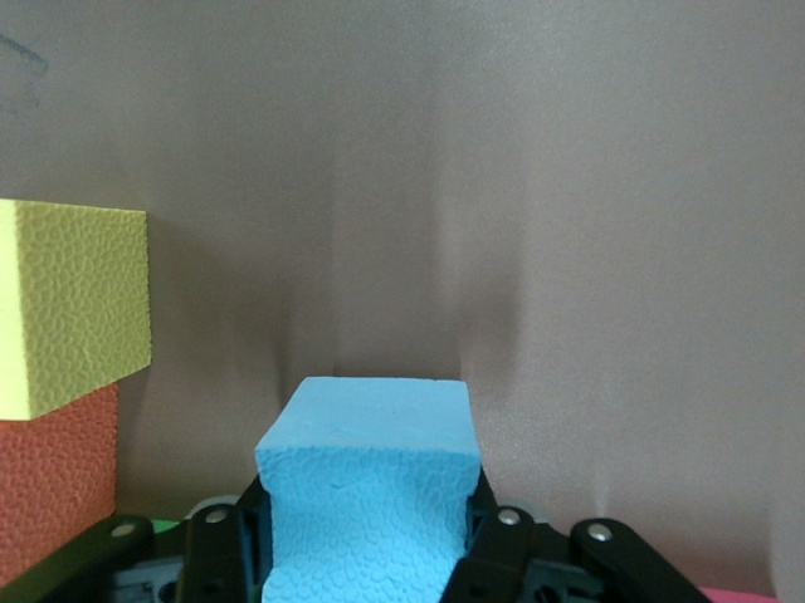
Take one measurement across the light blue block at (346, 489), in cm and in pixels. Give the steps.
Actual span ≈ 5.4 cm
Opposite edges: (267, 489), (473, 489)
Apparent span = 473 − 267 = 206 px
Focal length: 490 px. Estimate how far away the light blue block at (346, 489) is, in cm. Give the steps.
Depth = focal length × actual span / apparent span = 490 × 5.4 / 206 = 12.8 cm
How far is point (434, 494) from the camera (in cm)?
12.6
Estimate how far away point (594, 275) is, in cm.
17.8
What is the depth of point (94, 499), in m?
0.187
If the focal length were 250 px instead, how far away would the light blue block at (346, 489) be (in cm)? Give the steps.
Depth = focal length × actual span / apparent span = 250 × 5.4 / 206 = 6.6 cm
